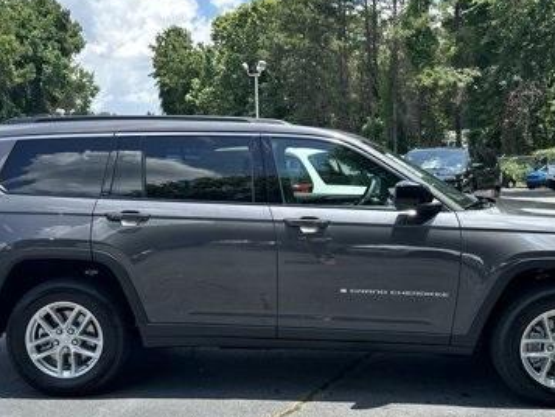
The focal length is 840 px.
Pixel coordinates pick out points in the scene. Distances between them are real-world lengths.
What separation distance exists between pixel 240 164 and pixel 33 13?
6525 cm

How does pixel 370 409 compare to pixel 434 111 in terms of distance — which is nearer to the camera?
pixel 370 409

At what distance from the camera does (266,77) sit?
5908 cm

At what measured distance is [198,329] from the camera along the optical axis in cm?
546

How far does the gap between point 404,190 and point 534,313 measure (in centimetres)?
113

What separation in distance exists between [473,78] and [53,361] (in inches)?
1753

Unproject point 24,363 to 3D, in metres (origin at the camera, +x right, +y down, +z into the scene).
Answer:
(-1.68, 1.02, 5.53)

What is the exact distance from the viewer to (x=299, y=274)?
210 inches

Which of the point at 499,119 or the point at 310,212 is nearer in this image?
the point at 310,212

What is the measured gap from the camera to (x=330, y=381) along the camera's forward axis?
228 inches

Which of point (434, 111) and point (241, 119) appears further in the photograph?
point (434, 111)

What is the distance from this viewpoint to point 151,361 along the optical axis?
252 inches

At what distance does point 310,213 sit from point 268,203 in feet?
0.94

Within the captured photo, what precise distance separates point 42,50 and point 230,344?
6219 cm

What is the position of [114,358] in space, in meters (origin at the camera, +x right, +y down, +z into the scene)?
(-1.07, 0.99, 5.50)

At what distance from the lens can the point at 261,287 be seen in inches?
211

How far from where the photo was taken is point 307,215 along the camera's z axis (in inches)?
210

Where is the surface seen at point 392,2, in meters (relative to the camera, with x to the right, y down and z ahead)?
(6.54, -11.68, 48.71)

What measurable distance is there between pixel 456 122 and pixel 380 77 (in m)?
5.26

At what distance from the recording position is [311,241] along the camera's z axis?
529cm

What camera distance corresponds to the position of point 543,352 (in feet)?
17.1
